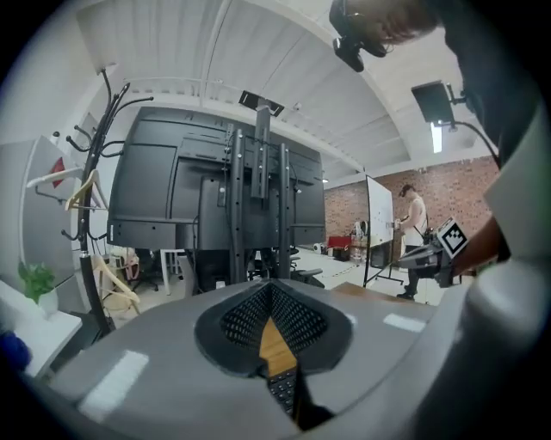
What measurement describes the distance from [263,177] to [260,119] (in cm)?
31.1

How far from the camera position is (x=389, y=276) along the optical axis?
2003 mm

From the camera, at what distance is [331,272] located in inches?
102.29

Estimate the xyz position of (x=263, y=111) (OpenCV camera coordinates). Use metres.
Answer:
(-0.054, -0.554, 0.548)

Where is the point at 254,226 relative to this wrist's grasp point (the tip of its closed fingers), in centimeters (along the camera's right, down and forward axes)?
(-9.3, -2.3, 45.6)

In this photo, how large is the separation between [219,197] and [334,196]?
14.703 feet

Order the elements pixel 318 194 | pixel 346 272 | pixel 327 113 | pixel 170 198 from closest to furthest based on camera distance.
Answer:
pixel 170 198 → pixel 318 194 → pixel 327 113 → pixel 346 272

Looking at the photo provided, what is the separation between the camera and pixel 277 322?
10.3 cm

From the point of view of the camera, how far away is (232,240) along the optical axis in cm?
43.0

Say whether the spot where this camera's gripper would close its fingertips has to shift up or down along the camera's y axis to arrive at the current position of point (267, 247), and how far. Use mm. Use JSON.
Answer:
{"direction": "down", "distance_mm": 74}

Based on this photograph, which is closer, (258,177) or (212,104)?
(258,177)

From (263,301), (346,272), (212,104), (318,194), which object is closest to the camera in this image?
(263,301)

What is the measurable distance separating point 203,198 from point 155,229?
221 millimetres

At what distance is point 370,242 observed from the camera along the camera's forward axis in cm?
125.8

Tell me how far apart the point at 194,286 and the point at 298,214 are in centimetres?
96.1

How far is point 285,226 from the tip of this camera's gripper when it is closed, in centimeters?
42.5

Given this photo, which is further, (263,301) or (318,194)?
(318,194)

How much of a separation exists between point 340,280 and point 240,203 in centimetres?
255.3

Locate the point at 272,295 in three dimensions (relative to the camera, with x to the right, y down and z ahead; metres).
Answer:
(-0.001, 0.069, 0.108)

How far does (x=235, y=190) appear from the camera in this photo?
0.436 metres

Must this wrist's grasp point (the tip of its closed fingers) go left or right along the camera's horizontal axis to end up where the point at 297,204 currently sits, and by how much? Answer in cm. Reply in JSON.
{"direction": "right", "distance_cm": 12.8}

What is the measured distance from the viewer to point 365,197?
3.367 m

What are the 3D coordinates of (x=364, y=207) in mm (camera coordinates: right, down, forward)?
(2679, -356, 3367)

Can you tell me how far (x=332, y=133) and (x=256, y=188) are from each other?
260.2cm

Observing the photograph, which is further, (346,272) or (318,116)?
(346,272)

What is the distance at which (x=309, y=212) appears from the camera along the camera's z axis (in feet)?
2.538

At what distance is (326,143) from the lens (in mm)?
2525
